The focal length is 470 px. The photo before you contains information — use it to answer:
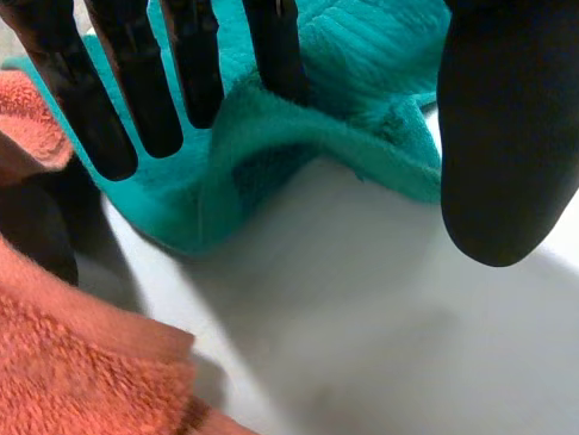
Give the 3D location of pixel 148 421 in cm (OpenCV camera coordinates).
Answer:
(-3.4, 4.9, 11.0)

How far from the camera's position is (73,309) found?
10.0 centimetres

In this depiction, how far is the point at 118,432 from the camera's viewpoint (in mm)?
108

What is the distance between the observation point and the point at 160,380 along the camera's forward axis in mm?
110

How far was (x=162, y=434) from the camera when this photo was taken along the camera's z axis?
0.111m

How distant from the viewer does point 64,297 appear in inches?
3.90

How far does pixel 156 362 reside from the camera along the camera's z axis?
10.9 centimetres

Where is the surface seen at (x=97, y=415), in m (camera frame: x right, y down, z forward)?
(-0.046, 0.047, 0.107)

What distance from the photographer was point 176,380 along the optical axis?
11.3cm

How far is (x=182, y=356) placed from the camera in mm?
116

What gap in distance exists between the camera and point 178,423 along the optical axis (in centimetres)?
11.5
